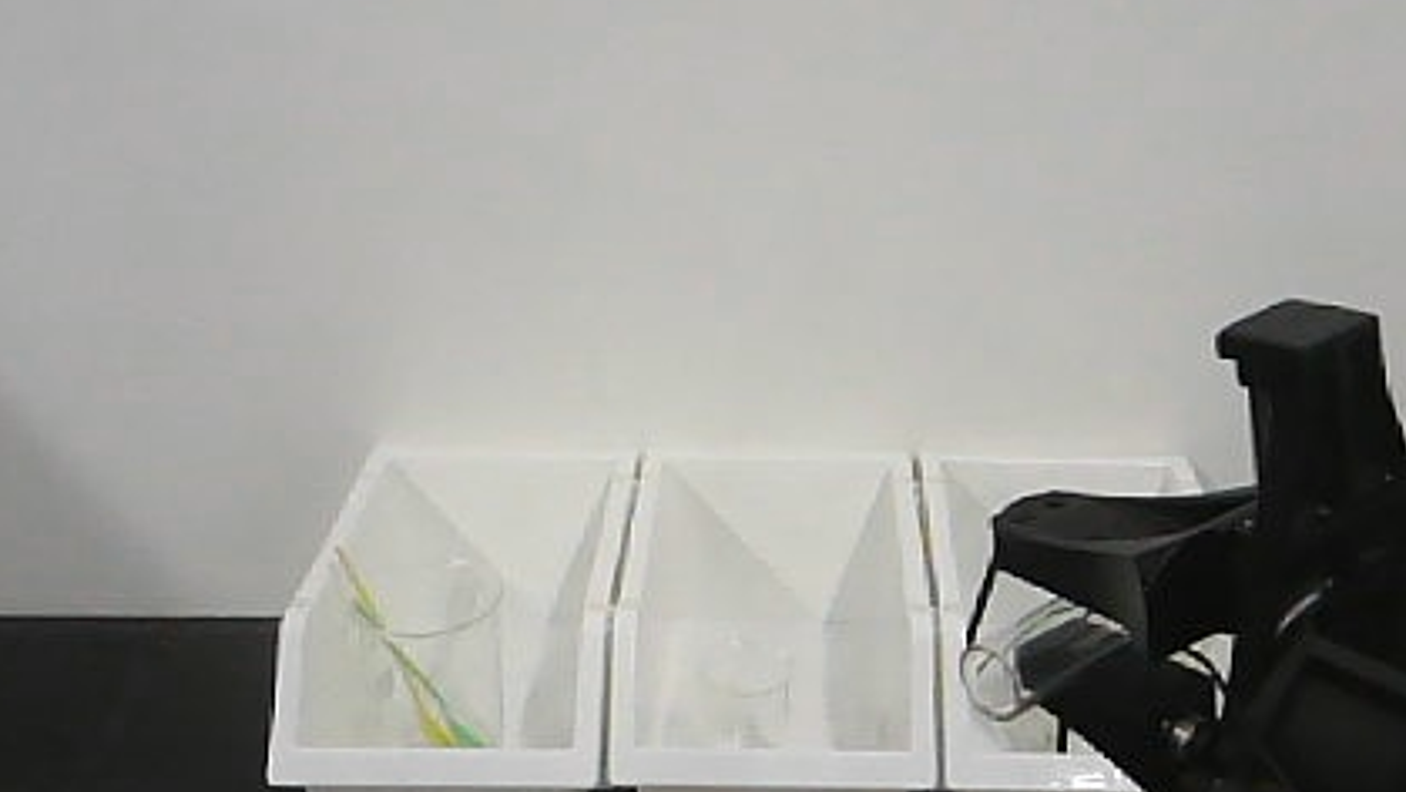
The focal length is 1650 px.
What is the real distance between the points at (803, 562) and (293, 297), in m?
0.327
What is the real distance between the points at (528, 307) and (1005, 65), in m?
0.291
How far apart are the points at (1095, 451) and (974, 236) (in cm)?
14.5
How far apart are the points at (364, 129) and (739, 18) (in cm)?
20.9
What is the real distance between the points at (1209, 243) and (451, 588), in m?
0.474
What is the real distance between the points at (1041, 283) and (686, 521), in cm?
24.4
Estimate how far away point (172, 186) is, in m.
0.901
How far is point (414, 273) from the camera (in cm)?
91.0
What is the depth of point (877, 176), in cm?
89.0
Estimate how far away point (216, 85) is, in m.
0.879
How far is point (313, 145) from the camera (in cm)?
88.6
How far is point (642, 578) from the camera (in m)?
0.831
